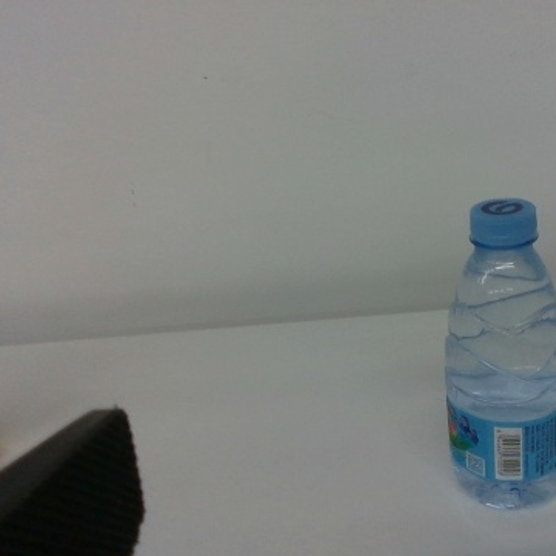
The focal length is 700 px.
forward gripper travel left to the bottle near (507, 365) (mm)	197
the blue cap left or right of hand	right
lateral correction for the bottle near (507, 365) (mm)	right: 52
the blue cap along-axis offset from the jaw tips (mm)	203
